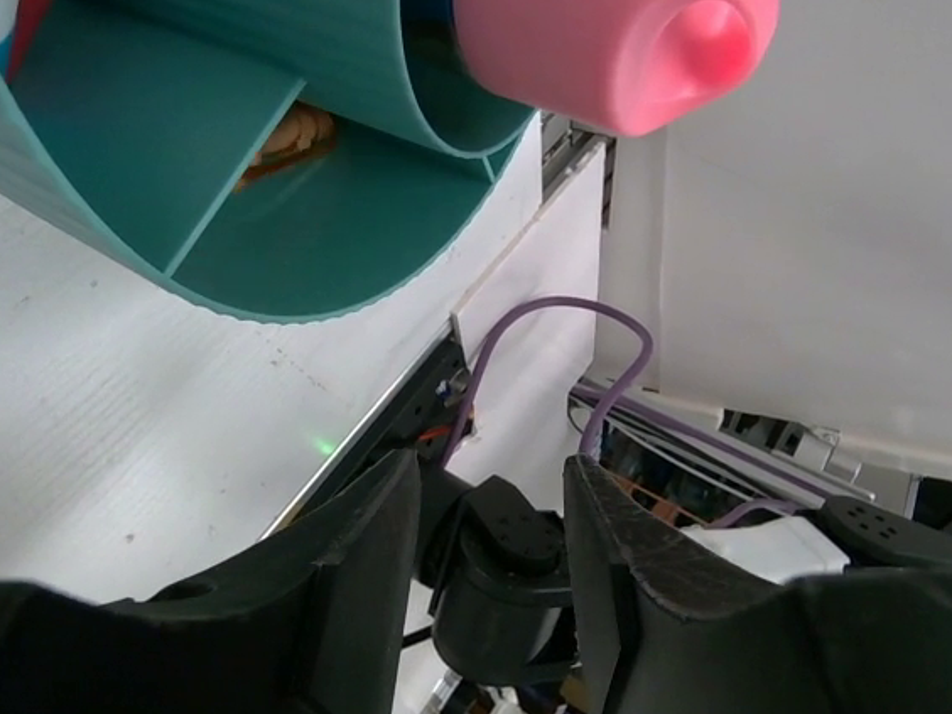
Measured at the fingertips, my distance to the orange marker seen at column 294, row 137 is 0.110 m.
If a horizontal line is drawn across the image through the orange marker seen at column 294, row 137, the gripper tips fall below it.
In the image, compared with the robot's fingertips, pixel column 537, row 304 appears higher.
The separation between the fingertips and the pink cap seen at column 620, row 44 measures 0.090 m.
